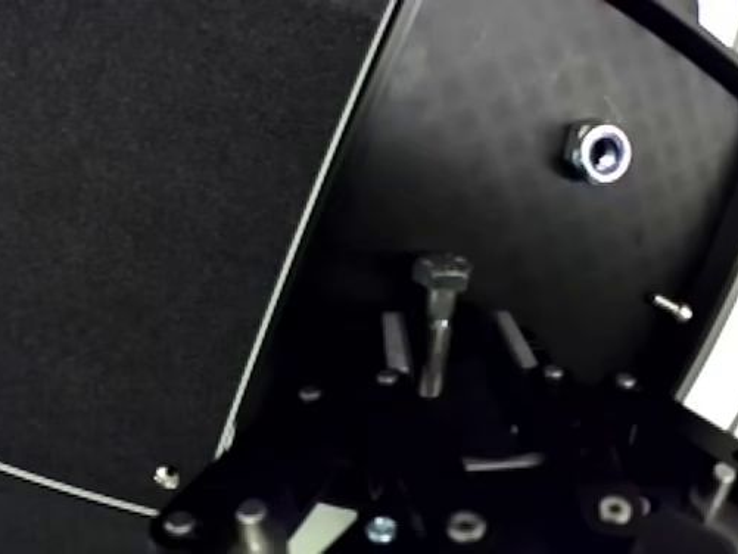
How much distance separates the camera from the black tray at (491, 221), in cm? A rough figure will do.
Approx. 18 centimeters.
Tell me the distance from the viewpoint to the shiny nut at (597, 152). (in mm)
Approx. 170 millimeters.
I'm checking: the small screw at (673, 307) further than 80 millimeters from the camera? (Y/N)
Y.
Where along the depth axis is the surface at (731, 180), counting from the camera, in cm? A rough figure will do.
Approx. 18 centimeters.
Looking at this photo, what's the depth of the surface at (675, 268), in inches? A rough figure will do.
Approx. 8 inches.
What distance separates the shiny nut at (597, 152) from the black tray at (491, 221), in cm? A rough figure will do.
Approx. 4 centimeters.
